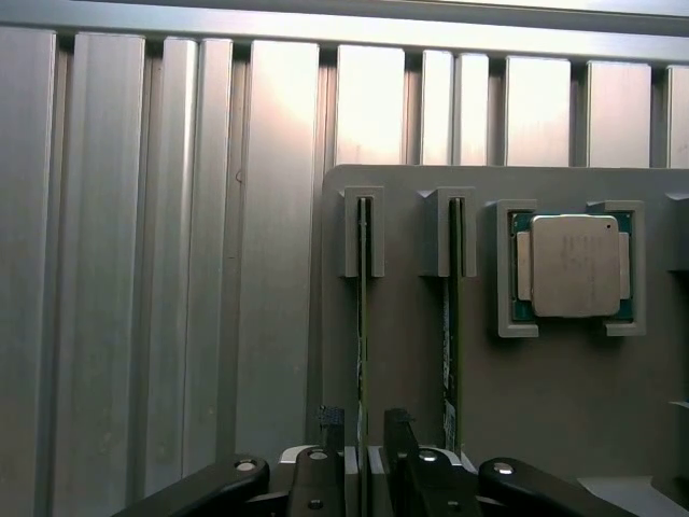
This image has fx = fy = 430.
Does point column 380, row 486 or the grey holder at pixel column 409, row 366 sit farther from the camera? grey holder at pixel column 409, row 366
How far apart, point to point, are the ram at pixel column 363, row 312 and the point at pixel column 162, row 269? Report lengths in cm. 9.5
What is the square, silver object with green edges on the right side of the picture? It is a computer processor chip.
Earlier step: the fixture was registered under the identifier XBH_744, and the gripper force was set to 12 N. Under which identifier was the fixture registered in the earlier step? XBH_744
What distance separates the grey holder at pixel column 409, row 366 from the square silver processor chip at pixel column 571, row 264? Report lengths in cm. 8.0
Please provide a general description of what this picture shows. A black robotic gripper is positioned at a grey fixture that holds two thin upright circuit boards and a computer processor, with a ribbed metallic surface behind it.
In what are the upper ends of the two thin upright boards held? They are held in grey slotted holders.
